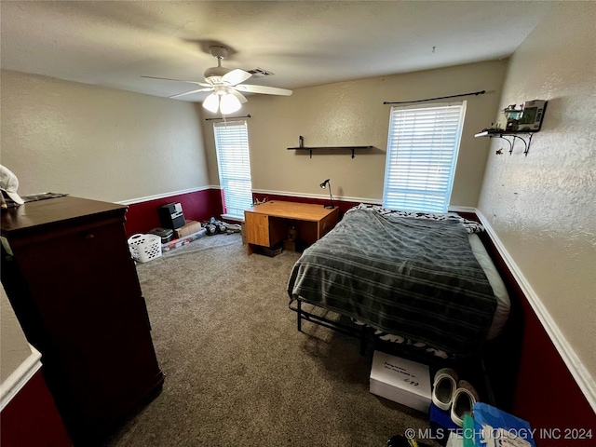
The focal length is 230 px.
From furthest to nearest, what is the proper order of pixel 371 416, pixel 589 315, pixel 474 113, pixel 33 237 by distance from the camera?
pixel 474 113 → pixel 371 416 → pixel 33 237 → pixel 589 315

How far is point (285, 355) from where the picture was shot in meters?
1.80

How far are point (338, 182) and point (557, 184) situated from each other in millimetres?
2484

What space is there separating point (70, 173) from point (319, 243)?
3.24 m

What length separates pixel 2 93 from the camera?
2305 millimetres

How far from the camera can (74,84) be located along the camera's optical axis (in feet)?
9.04

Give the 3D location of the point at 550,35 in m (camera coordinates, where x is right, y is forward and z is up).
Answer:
(1.51, 1.37, 1.12)

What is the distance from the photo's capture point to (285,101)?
350 cm

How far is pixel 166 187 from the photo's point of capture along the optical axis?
3.92 metres

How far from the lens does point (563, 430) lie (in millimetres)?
780

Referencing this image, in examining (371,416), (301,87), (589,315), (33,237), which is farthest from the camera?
(301,87)

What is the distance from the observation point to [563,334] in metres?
0.85

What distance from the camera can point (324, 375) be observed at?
1635 millimetres

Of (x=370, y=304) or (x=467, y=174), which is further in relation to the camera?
(x=467, y=174)

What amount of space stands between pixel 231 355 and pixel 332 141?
2.89m

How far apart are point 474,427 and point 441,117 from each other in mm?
2865

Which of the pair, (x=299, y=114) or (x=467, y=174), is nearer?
(x=467, y=174)

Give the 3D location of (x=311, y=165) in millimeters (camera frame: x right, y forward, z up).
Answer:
(210, 3566, 907)

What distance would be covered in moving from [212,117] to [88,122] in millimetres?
1820

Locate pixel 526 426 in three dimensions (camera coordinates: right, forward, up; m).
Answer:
(0.97, 0.97, -0.86)

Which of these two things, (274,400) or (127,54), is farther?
(127,54)

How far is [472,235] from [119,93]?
4.67 m

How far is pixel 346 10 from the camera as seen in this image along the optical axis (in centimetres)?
142
